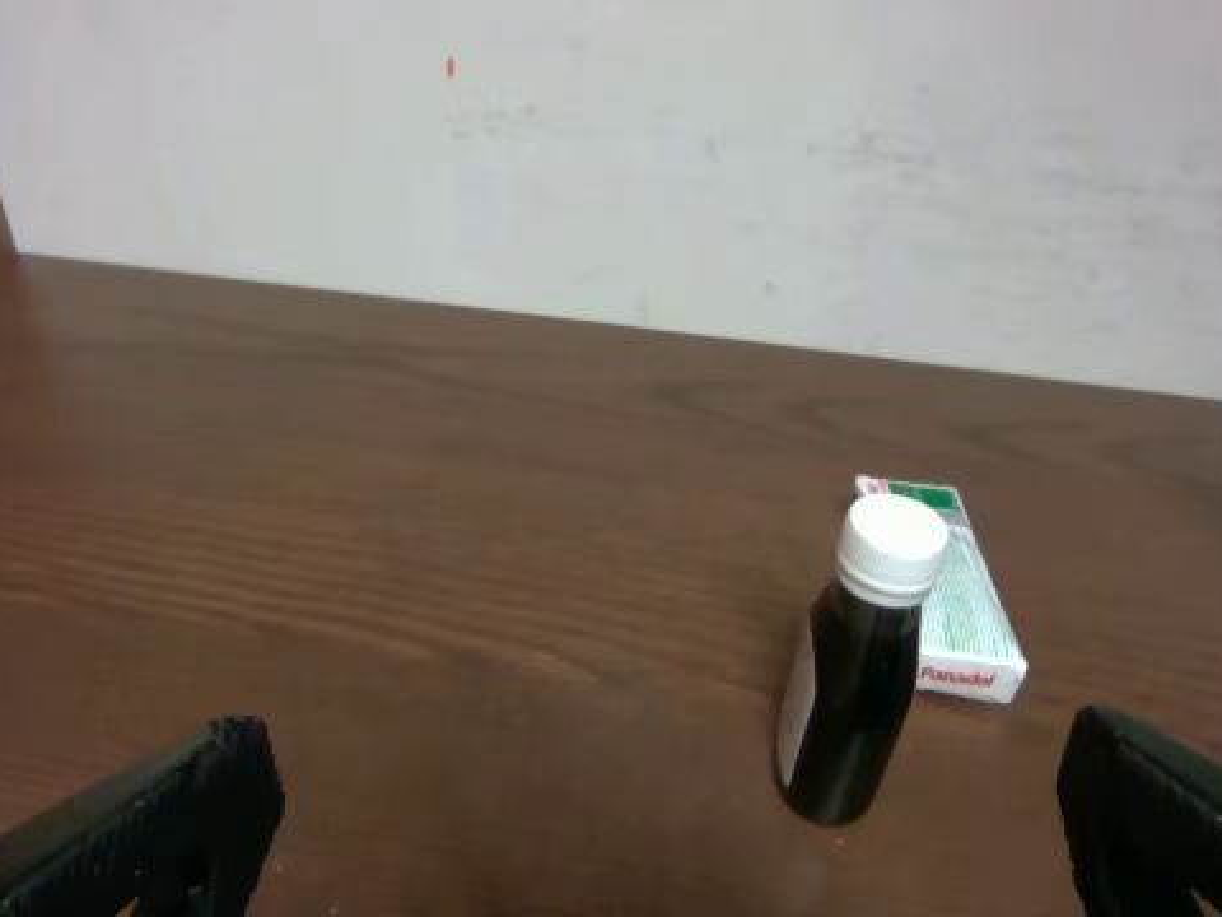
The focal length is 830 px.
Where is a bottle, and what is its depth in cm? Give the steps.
Pixel: (843, 709)
Edge pixels: (799, 642), (915, 674)
Span in pixels = sqrt((915 - 799)^2 + (674 - 642)^2) = 120 px
Physical span ≈ 3.6 cm
Distance = focal length * physical span / span in pixels = 830 * 3.6 / 120 = 24.9 cm
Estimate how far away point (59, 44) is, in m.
0.56
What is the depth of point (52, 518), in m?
0.38
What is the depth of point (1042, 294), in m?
0.58
